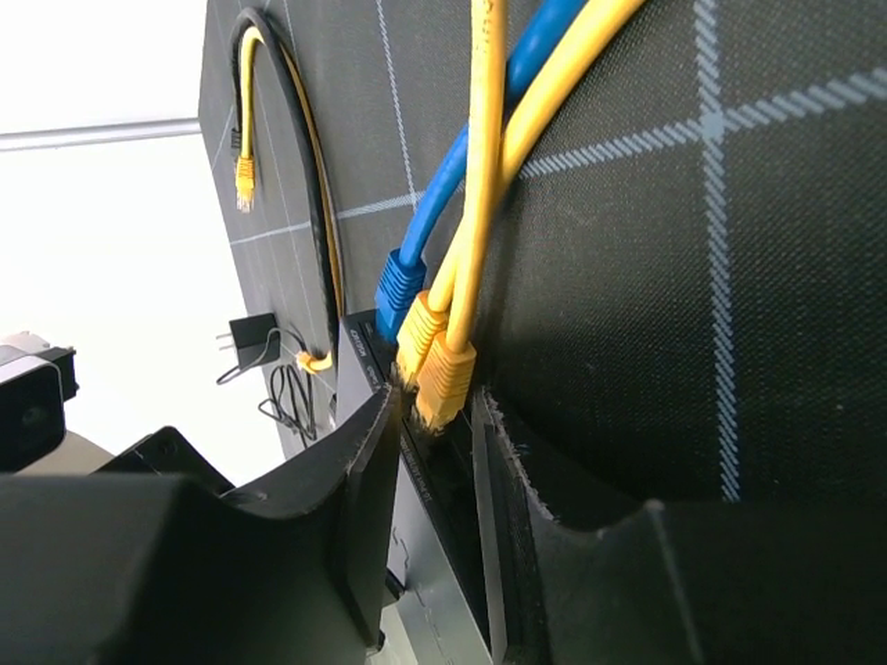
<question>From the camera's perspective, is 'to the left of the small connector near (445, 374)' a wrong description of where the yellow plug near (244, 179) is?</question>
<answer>no</answer>
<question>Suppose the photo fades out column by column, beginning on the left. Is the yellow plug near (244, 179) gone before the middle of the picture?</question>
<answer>yes</answer>
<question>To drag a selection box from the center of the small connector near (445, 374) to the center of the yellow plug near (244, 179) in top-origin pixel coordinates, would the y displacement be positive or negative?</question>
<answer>negative</answer>
